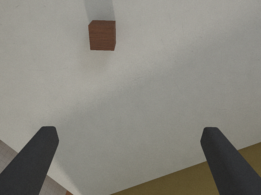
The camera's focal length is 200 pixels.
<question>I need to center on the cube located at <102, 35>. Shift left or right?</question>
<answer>Left for the cube located at <102, 35>.</answer>
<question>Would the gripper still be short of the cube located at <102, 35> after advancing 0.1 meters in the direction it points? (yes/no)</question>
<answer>Yes</answer>
